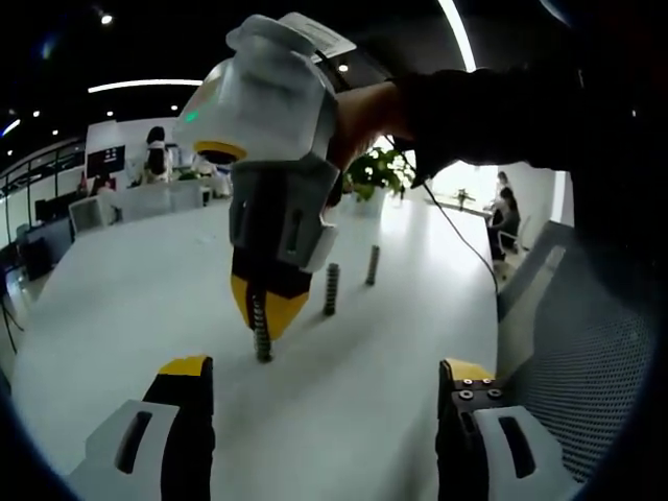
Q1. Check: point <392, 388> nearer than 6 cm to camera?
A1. nope

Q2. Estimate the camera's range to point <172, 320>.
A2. 19.9 cm

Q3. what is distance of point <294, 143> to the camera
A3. 8.8 cm

